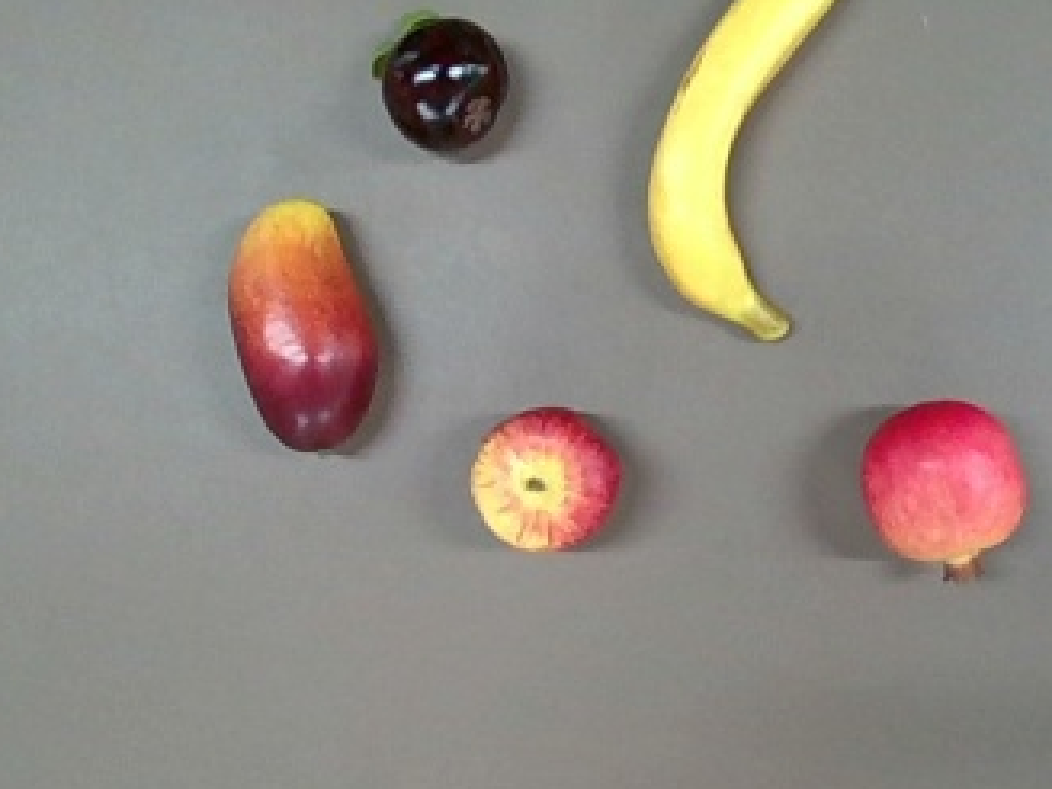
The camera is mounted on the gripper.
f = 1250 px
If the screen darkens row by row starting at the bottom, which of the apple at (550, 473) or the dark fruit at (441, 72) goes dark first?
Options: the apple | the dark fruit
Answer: the apple
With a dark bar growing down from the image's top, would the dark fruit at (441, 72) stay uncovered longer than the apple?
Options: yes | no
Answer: no
